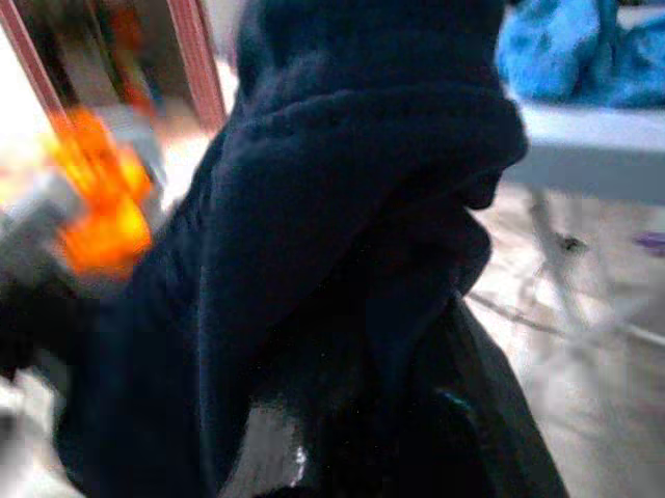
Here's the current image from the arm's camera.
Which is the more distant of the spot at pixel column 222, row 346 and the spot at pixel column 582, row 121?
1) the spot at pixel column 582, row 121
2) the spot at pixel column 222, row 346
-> 1
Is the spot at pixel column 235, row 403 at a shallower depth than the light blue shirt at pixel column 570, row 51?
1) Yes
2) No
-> 1
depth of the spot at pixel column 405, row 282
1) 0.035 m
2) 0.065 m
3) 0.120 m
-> 2
